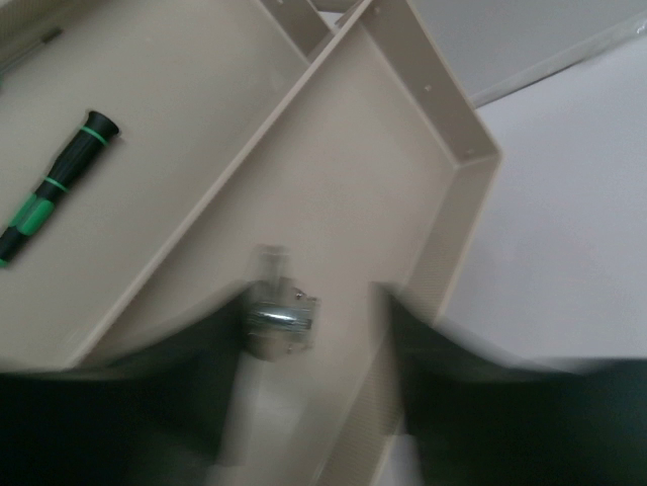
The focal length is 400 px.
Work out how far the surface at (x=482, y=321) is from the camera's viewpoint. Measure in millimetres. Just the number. 322
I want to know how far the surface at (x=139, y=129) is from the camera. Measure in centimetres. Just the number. 24.7
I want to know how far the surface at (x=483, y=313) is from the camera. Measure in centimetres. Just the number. 32.5
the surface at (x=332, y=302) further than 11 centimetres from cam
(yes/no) yes
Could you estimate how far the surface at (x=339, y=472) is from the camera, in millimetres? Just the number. 237
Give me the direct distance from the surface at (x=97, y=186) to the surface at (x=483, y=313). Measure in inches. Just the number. 11.5
